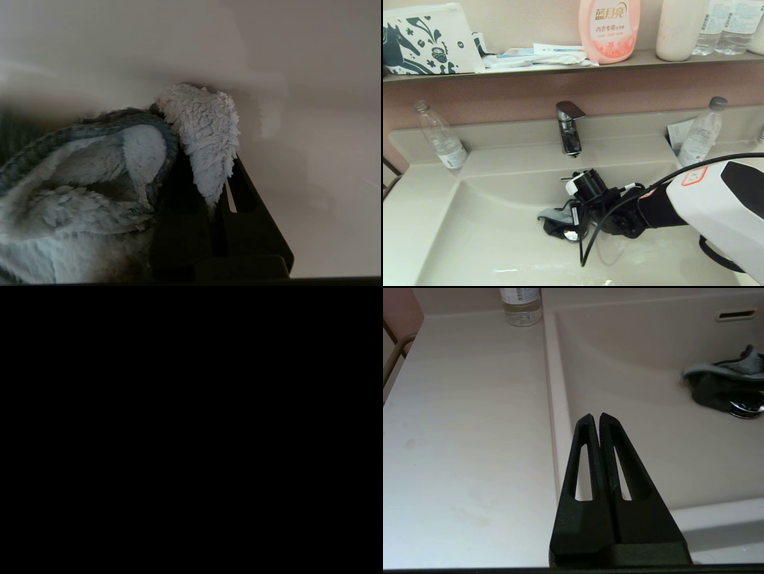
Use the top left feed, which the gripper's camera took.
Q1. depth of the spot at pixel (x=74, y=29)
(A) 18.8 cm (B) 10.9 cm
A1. B

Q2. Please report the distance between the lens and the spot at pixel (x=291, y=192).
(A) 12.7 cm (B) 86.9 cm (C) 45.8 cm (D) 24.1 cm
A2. A

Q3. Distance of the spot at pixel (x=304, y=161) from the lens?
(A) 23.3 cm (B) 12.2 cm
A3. B

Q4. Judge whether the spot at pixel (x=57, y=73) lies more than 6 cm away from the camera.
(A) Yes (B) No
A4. A

